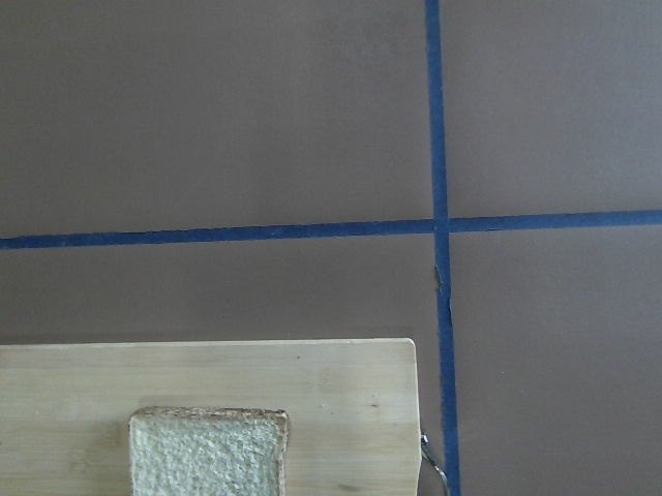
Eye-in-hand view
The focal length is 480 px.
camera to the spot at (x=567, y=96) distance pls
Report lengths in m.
Roughly 0.344 m from the viewpoint.
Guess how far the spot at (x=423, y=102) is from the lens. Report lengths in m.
It's roughly 0.353 m from the lens.
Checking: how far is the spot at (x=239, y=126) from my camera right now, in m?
Maybe 0.366 m.
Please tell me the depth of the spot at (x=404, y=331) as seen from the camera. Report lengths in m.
The spot at (x=404, y=331) sits about 0.345 m away.
